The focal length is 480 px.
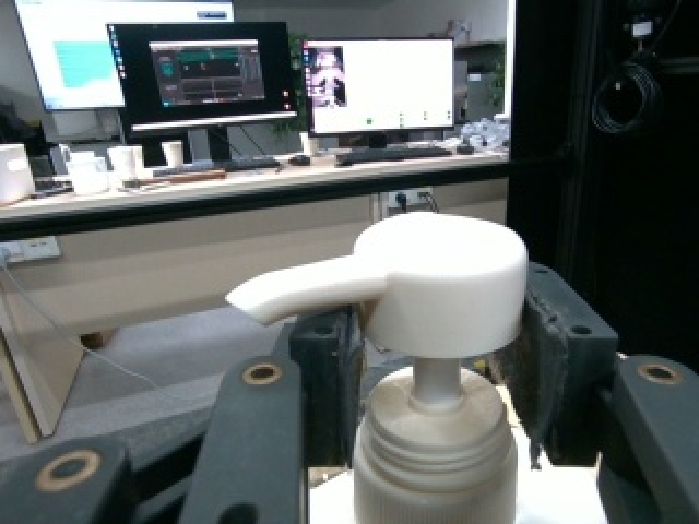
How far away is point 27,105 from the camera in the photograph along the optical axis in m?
4.10

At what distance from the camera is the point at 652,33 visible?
108.1 cm

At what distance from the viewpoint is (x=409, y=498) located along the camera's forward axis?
87 mm

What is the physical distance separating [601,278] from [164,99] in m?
1.59

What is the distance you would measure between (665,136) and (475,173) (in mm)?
478

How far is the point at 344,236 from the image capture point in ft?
5.61

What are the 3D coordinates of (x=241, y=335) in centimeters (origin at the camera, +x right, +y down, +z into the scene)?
(-48.3, 33.2, 219.8)

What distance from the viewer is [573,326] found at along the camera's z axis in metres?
0.07

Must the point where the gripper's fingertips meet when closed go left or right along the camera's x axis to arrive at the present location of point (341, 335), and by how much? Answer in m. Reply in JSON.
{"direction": "left", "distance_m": 0.021}

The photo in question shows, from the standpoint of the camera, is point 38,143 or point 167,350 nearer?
point 167,350

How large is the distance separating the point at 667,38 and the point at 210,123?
57.77 inches

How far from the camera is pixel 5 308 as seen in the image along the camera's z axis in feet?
4.84

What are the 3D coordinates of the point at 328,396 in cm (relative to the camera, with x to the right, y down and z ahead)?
(-0.3, 2.2, 7.7)

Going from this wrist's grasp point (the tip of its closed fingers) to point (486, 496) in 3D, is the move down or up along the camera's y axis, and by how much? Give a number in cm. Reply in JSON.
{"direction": "down", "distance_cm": 3.6}

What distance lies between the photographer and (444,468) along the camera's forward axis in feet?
0.28

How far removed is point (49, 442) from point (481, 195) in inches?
66.88

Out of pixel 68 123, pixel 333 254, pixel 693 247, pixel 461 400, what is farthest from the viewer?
pixel 68 123

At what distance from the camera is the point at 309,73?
5.799 ft

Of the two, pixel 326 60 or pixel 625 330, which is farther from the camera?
pixel 326 60

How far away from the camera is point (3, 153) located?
1.39 meters

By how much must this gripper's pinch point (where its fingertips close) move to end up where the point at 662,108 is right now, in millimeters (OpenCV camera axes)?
(741, -382, 968)

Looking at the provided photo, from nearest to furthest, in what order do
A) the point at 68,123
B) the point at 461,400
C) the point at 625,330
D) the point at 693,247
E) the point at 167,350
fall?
the point at 461,400 < the point at 693,247 < the point at 625,330 < the point at 167,350 < the point at 68,123

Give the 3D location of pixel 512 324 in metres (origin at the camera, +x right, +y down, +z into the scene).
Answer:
(0.030, 0.011, 0.085)

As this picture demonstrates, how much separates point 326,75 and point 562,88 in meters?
0.87

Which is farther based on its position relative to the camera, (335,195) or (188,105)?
(188,105)

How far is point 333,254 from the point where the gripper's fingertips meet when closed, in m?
1.61

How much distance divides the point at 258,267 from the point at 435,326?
5.308 feet
